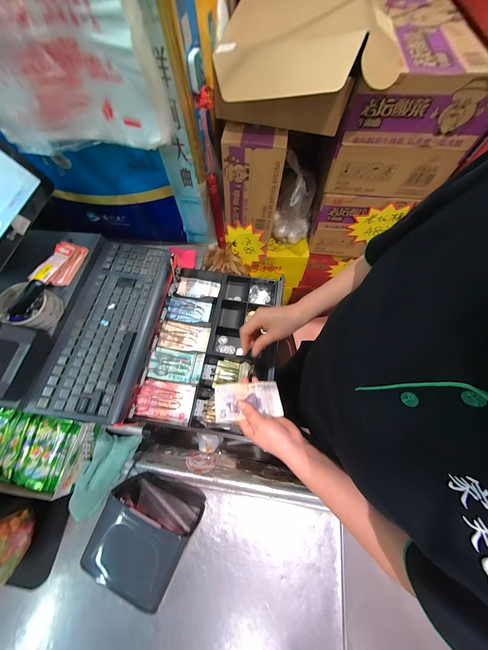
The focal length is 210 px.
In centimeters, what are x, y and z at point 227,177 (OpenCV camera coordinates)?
(-3.8, -34.0, 48.8)

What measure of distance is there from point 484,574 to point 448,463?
0.200ft

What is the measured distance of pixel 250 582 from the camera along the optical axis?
38.5 centimetres

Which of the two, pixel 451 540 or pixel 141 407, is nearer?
pixel 451 540

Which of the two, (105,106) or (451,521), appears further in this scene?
(105,106)

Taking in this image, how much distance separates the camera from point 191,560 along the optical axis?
40.1 centimetres

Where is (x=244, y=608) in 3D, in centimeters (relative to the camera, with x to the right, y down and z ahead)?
(0.0, 49.9, 37.2)

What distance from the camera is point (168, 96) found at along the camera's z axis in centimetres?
37.1

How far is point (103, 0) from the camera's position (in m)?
0.26

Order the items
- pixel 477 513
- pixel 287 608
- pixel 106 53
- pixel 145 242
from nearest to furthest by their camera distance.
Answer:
pixel 477 513
pixel 106 53
pixel 287 608
pixel 145 242

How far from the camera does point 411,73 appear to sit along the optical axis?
35.9cm

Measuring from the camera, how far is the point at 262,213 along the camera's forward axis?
561mm

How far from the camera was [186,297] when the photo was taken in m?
0.56

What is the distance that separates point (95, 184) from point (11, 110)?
193mm

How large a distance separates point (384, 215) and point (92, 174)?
762 millimetres

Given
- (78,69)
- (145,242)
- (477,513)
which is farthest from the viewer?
(145,242)

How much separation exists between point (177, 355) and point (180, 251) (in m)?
0.33

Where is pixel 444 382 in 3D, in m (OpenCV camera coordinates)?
(0.149, 0.043, 0.158)

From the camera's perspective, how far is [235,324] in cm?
52.9

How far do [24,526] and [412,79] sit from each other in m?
1.03

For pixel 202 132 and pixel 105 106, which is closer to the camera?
pixel 105 106

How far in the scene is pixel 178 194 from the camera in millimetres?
539

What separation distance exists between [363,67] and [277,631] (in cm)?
93.2
